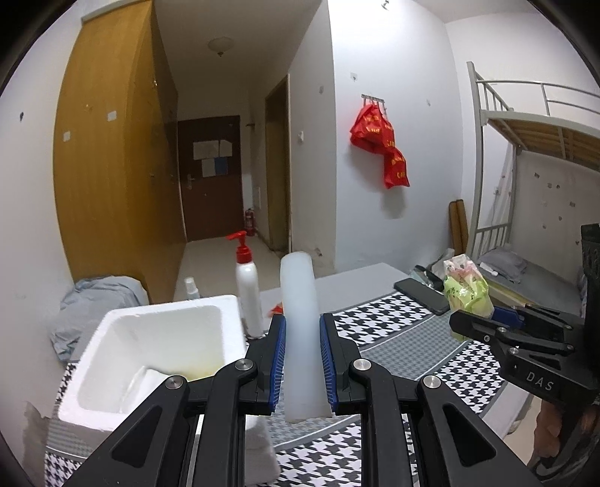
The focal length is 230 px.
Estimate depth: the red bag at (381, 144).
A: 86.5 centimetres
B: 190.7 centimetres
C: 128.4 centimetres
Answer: C
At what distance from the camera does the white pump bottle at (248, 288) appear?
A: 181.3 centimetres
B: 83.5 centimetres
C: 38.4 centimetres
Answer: C
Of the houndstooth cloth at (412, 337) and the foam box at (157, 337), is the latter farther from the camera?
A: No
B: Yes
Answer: A
